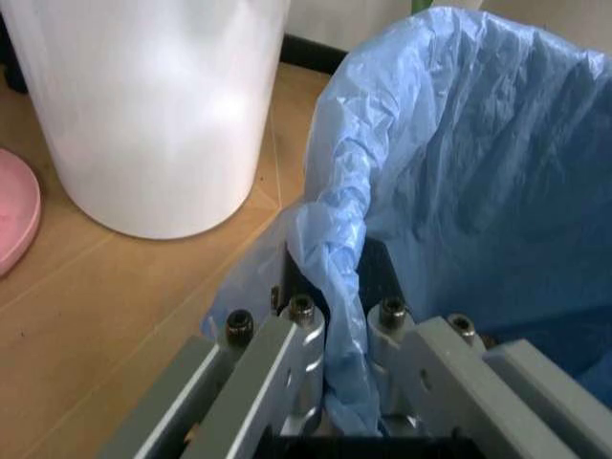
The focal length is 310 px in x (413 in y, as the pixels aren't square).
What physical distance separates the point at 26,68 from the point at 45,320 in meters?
0.23

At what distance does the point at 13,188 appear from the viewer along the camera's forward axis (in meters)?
0.43

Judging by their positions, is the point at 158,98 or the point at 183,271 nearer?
the point at 158,98

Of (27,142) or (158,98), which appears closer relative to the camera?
(158,98)

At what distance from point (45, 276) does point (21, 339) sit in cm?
6.7

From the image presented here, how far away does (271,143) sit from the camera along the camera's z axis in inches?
26.82

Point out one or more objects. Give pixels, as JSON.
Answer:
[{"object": "folded bag", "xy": [459, 172]}]

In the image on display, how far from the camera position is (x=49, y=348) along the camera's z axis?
14.15 inches

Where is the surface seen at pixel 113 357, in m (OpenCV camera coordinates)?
(-0.232, 0.117, 0.373)

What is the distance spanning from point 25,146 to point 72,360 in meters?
0.30

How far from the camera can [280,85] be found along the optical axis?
2.663 ft

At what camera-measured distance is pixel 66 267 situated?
41.4 cm

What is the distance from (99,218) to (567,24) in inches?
28.92

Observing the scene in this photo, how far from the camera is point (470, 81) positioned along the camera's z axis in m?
0.16

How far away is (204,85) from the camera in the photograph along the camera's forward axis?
0.35m

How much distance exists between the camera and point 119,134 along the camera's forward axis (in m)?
0.36

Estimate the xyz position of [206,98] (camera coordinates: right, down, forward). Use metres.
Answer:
(-0.116, -0.116, 0.365)

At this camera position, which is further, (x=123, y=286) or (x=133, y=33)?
(x=123, y=286)
